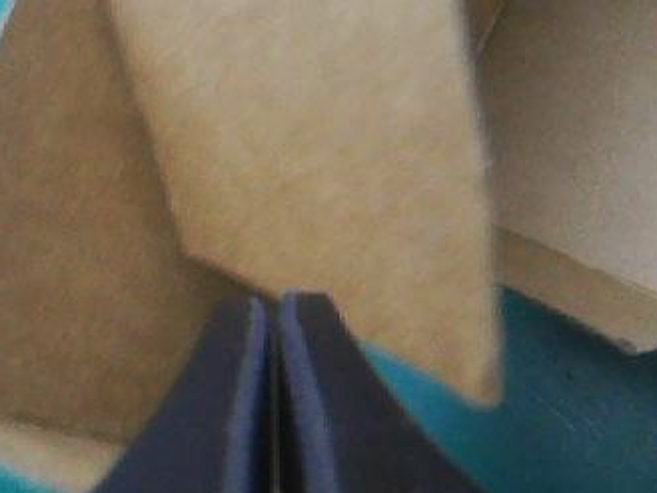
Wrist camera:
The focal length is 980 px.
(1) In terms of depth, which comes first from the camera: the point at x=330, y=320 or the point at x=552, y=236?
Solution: The point at x=330, y=320.
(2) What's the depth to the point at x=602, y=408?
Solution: Approximately 34.5 cm.
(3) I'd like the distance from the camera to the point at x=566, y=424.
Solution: Approximately 35.0 cm.
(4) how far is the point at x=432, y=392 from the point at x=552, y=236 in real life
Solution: Approximately 7.1 cm.
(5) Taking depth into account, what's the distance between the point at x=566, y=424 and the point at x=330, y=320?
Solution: Approximately 25.8 cm.
